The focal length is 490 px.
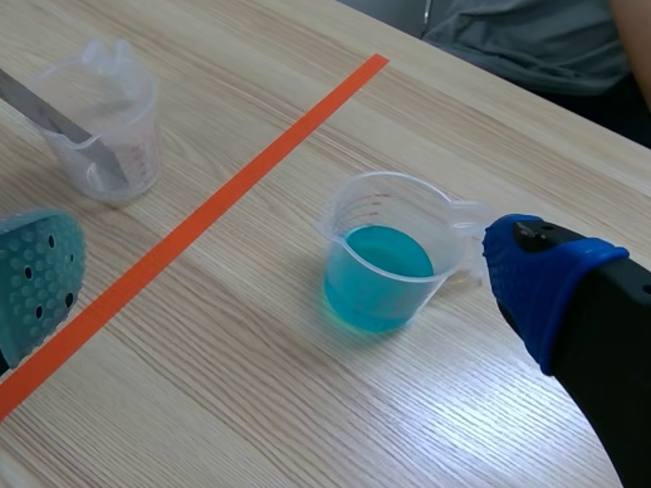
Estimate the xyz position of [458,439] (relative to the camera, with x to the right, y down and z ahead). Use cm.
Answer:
(8.9, 13.2, 33.6)

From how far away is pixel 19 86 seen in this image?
318mm

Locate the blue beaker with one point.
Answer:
(386, 254)

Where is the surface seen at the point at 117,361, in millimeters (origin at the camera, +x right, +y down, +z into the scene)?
(-142, 80, 339)

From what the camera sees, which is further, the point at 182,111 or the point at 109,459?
the point at 182,111

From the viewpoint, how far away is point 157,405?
327 mm

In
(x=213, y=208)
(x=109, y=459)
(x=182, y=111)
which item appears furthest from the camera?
(x=182, y=111)

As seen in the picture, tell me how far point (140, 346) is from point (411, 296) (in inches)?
7.50

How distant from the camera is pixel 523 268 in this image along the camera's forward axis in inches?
3.93

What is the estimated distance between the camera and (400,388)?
351 mm

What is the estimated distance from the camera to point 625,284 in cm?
7.8

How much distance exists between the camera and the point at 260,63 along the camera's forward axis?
0.529m

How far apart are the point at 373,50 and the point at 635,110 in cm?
48.3

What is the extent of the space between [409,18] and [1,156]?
0.922 metres

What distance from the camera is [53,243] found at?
0.100 meters

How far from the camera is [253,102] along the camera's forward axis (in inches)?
19.41

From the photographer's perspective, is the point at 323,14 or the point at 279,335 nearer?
the point at 279,335

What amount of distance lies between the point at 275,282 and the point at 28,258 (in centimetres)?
29.3
